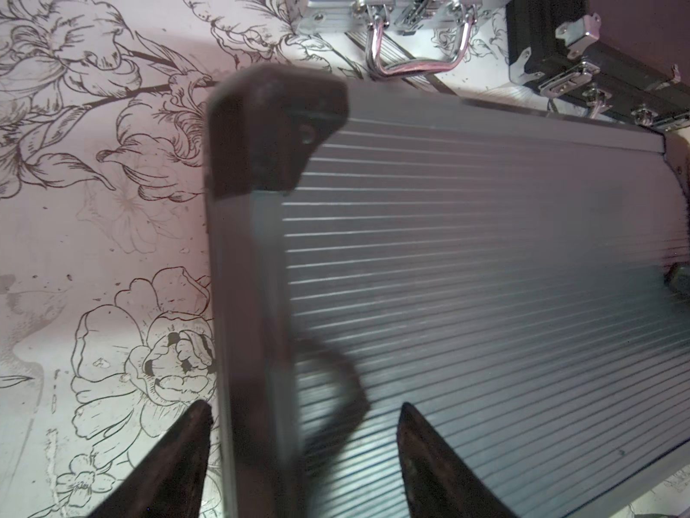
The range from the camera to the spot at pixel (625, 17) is 294 millimetres.
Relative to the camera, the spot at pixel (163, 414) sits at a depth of 153 millimetres.
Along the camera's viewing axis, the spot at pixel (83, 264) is 139 millimetres out.
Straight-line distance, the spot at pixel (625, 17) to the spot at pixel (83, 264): 465 millimetres.
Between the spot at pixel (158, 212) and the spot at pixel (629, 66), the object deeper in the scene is the spot at pixel (629, 66).
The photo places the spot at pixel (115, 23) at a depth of 153 millimetres.
